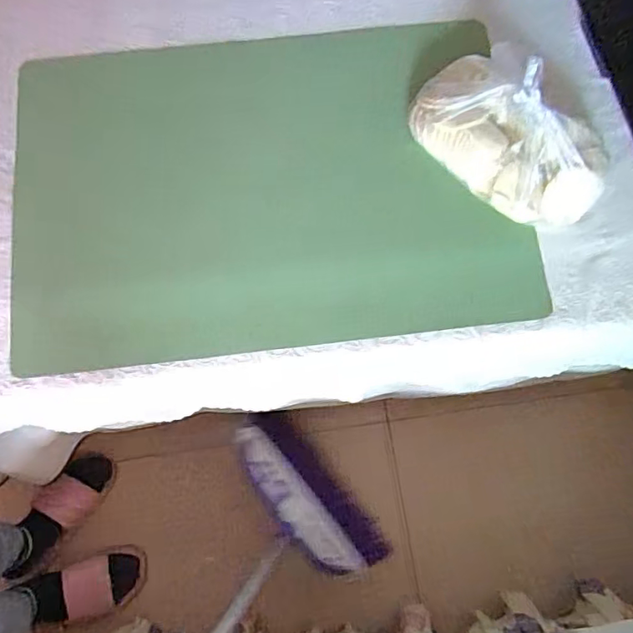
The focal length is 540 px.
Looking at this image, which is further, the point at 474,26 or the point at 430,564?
the point at 430,564

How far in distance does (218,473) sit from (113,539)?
0.685 feet

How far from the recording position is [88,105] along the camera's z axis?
0.698 meters

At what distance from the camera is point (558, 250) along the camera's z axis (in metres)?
0.616

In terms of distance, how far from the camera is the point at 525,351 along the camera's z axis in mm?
634

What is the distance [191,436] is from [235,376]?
0.447 metres

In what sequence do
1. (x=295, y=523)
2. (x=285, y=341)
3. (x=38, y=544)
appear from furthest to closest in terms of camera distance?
(x=38, y=544), (x=295, y=523), (x=285, y=341)

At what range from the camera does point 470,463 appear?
1.000 metres

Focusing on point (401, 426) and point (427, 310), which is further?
point (401, 426)

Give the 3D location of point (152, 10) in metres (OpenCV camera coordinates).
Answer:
(-0.222, -0.414, 0.733)

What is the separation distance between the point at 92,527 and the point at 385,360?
2.163 feet

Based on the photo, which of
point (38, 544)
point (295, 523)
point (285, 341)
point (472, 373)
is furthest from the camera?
point (38, 544)

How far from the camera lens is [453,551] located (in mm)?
958

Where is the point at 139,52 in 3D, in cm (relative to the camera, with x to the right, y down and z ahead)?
(-22.6, -33.7, 69.1)

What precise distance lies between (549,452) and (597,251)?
0.485m

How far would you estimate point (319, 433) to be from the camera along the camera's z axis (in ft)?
3.348

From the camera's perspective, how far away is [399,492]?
39.37 inches

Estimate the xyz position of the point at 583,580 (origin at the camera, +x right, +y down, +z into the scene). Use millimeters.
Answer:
(436, 432, 885)

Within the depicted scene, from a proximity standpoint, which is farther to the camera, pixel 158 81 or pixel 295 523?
pixel 295 523

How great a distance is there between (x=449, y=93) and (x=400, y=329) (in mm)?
273

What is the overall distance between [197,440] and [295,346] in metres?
0.495

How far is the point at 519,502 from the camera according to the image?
38.08 inches

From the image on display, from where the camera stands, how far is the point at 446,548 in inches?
37.86
